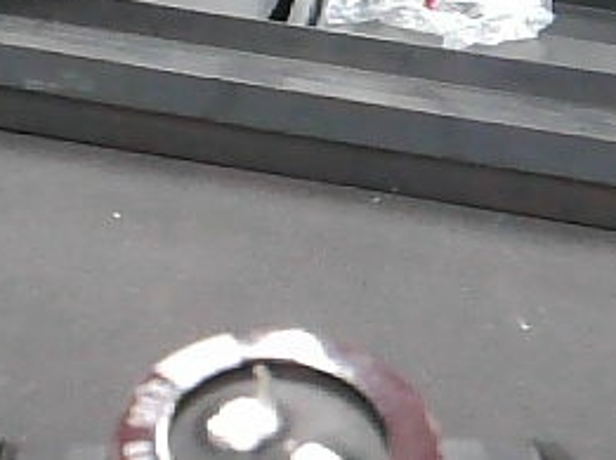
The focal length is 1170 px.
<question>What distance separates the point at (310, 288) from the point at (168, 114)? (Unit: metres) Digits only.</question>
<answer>0.222</answer>
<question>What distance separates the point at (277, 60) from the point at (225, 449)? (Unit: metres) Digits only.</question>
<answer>1.106</answer>
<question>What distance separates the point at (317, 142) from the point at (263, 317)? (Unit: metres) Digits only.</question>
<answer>0.221</answer>
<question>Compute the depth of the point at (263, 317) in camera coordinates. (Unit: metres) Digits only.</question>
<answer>0.772</answer>
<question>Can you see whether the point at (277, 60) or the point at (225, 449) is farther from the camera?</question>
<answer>point at (277, 60)</answer>
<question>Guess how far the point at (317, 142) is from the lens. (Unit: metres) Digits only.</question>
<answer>0.948</answer>
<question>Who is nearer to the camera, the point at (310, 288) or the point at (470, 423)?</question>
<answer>point at (470, 423)</answer>
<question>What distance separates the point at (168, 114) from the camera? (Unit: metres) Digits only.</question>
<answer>0.948</answer>
